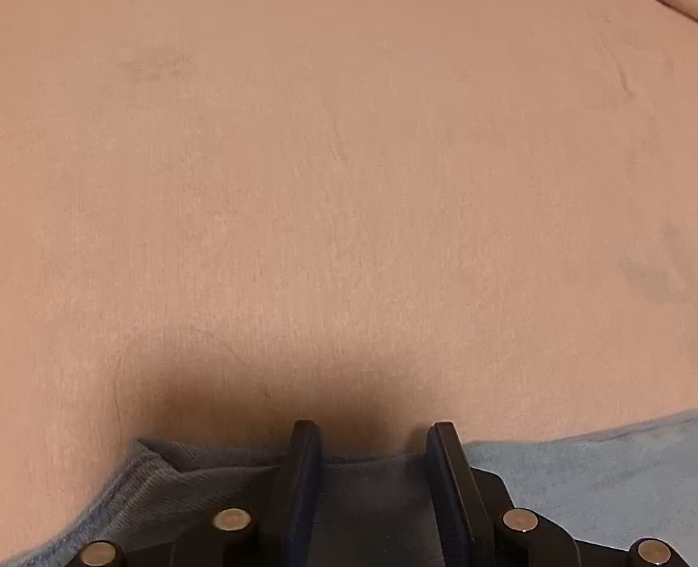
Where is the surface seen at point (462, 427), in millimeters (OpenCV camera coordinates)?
(33, 42, 125)

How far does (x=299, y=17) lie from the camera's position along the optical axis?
0.707ft

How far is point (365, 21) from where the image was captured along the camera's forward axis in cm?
22.0

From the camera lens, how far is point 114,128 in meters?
0.164

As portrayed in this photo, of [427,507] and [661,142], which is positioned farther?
[661,142]

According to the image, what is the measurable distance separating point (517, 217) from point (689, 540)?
14.1 centimetres

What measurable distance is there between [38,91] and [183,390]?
0.176m

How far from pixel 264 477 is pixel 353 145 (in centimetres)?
12.5

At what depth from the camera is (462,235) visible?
157 millimetres

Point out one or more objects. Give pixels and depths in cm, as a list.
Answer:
- pants [668, 490]: 11.3 cm

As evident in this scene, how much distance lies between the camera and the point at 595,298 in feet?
0.500

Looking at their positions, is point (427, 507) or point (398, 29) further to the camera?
point (398, 29)

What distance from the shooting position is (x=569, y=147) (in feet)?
0.629

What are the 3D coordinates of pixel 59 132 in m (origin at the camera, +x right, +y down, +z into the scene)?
(-0.128, -0.068, 0.160)

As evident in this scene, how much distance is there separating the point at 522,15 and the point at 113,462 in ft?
1.111

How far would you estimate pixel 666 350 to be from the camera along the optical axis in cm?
14.4

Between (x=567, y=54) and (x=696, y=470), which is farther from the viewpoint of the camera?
(x=567, y=54)

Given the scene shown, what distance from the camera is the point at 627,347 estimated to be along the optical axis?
14.4 cm
